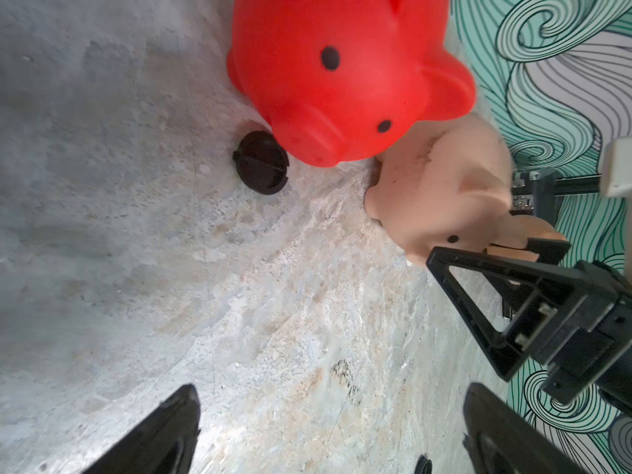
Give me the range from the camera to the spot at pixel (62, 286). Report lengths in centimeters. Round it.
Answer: 12cm.
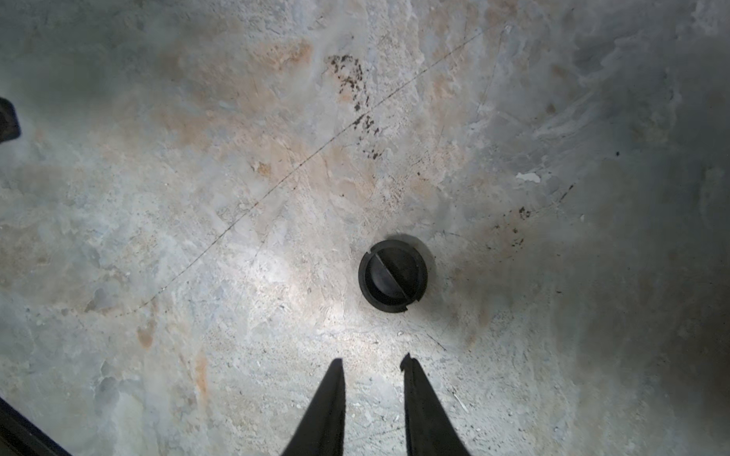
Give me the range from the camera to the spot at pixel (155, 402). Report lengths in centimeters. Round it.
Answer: 17cm.
